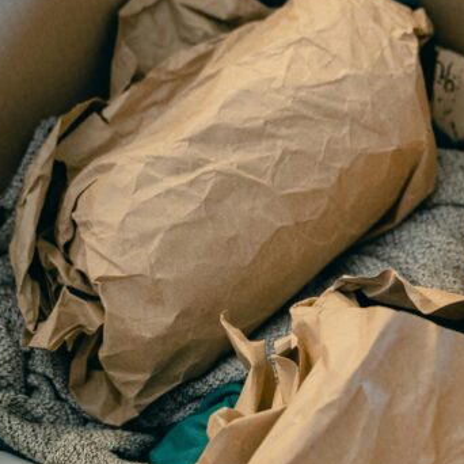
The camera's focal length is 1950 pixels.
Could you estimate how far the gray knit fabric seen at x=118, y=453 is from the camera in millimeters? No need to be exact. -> ~859 mm
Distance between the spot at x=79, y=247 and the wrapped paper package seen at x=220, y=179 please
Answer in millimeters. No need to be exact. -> ~72 mm
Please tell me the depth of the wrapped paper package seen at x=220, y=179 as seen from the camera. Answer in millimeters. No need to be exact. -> ~873 mm
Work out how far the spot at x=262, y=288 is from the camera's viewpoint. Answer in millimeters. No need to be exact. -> ~881 mm
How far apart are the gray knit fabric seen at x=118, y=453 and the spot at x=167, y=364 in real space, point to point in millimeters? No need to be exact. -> ~45 mm
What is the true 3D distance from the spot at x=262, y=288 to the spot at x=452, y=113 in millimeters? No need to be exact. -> ~163 mm
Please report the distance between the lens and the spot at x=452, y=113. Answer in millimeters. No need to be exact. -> ~990 mm
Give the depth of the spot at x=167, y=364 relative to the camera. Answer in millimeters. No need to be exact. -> ~869 mm
